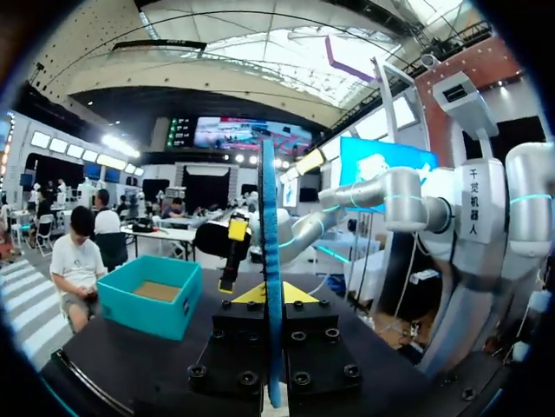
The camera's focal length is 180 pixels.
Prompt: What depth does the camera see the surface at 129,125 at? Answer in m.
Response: The depth is 4.778 meters.

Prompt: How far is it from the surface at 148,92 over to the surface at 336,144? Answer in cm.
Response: It comes to 630.3 centimeters.

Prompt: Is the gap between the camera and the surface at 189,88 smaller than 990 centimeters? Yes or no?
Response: yes

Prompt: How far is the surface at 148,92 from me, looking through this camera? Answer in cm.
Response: It's about 401.5 centimeters away.

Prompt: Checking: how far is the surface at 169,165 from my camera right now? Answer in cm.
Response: About 557.6 centimeters from the camera.

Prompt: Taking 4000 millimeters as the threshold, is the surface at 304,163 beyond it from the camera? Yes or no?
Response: yes

